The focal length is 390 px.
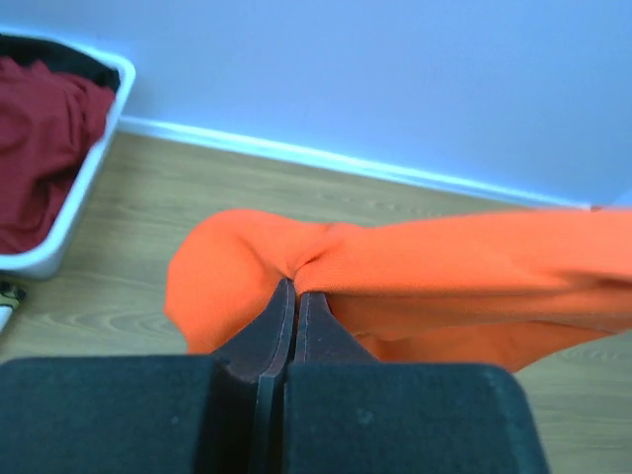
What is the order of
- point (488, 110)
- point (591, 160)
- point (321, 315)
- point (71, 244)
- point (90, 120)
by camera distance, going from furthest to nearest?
point (591, 160), point (488, 110), point (71, 244), point (90, 120), point (321, 315)

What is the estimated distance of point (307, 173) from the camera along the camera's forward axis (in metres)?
0.657

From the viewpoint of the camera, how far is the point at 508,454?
2.9 cm

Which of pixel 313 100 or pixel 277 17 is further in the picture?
pixel 313 100

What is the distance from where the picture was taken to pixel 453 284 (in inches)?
5.10

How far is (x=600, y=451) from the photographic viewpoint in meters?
0.510

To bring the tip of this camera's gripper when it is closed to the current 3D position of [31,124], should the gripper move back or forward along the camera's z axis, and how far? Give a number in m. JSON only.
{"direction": "forward", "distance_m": 0.256}

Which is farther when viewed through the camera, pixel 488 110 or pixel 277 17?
pixel 488 110

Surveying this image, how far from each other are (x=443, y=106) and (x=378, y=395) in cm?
65.8

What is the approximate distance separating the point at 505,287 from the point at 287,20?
1.634ft

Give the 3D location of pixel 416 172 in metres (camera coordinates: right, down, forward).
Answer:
(0.184, -0.131, 0.727)

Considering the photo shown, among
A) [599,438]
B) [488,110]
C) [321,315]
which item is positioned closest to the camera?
[321,315]

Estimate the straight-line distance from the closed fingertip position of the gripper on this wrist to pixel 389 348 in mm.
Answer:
54

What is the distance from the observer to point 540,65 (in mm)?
560

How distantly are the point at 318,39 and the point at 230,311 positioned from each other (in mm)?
487

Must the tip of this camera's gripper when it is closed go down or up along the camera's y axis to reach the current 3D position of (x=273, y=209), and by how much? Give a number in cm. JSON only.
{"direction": "up", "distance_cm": 6.8}

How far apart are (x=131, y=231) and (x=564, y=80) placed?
0.668 metres

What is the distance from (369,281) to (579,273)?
2.81 inches

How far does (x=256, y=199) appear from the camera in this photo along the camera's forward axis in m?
0.599

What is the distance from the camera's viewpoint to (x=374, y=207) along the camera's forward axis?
651mm

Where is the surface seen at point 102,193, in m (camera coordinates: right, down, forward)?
(-0.304, -0.068, 0.539)

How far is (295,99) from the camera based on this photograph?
0.606 metres

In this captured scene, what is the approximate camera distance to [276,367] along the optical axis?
0.230ft

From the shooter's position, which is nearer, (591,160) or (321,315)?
(321,315)

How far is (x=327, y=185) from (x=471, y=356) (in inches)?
19.81

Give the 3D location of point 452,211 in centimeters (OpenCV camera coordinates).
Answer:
(24.1, -5.4, 69.4)

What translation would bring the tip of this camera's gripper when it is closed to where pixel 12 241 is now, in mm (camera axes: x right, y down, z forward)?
(-312, -19, 248)
